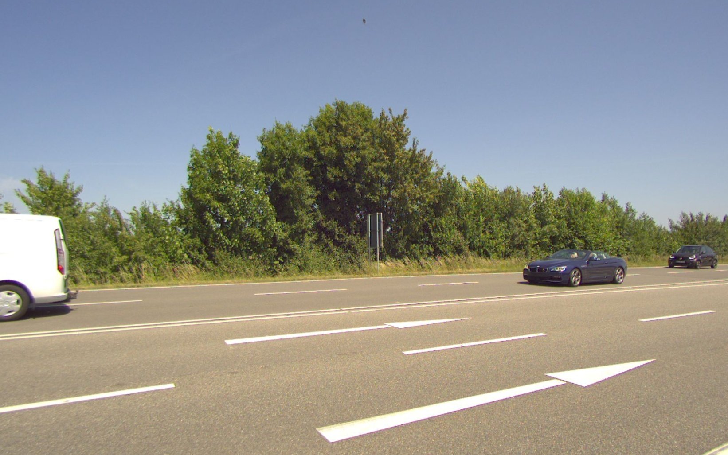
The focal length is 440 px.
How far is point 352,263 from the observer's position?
23194 mm

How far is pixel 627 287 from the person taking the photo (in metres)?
15.0

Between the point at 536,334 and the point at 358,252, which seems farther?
the point at 358,252

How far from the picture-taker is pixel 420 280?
16.3m

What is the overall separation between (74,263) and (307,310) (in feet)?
15.5

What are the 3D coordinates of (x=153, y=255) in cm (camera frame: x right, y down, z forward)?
(-980, 123, 1983)

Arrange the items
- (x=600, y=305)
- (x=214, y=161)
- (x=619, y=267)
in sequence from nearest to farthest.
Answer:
(x=600, y=305), (x=619, y=267), (x=214, y=161)

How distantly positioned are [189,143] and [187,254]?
5.91m

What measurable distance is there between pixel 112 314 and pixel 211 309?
1.89 metres

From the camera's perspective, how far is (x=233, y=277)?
16.7 meters

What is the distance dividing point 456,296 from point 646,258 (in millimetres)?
32272

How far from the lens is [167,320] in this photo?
7748 mm

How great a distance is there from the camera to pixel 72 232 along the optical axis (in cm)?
844

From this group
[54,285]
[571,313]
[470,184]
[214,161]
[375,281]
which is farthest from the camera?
[470,184]

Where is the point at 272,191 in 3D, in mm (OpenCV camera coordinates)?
(-4956, -1850, 23250)

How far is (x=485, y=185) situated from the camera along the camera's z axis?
102ft

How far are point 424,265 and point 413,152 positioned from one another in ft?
19.5

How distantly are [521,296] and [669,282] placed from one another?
8.46m

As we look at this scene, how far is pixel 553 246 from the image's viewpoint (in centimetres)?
3261

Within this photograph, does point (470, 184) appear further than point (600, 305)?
Yes

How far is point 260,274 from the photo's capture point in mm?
18762

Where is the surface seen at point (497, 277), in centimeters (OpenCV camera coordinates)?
(536, 196, 1783)

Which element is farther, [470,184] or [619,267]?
[470,184]
